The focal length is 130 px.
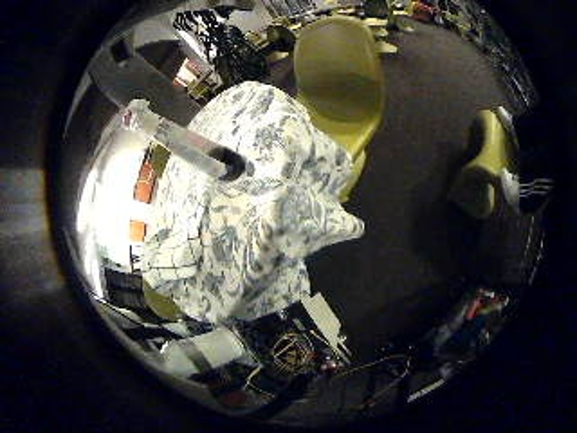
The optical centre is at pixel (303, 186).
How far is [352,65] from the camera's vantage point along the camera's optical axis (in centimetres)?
39.9

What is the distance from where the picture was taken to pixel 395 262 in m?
0.712

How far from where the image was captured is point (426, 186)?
788 millimetres

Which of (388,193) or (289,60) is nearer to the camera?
(388,193)

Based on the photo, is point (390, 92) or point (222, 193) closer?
point (222, 193)

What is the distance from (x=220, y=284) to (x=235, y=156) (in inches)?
9.83

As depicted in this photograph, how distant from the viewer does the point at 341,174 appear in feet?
1.595

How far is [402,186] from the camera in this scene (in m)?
0.858

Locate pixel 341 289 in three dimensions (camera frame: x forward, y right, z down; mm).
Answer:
(763, 243, 756)

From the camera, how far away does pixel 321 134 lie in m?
0.363

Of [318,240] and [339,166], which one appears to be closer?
[318,240]

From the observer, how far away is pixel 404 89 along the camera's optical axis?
43.13 inches

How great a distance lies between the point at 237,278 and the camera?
0.183 meters

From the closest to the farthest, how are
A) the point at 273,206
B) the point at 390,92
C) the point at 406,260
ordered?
the point at 273,206 < the point at 406,260 < the point at 390,92

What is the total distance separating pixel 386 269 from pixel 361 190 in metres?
0.592

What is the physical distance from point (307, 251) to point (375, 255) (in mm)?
740

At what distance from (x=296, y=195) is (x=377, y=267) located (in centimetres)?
89.5

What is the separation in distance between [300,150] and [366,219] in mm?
804

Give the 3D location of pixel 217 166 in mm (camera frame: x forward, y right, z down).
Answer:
(205, -152, -23)

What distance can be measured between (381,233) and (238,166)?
3.089ft

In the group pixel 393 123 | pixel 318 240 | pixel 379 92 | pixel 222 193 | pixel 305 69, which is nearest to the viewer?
pixel 222 193

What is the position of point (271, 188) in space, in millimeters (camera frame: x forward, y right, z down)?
(214, -57, 13)

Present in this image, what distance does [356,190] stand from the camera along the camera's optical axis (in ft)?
3.217
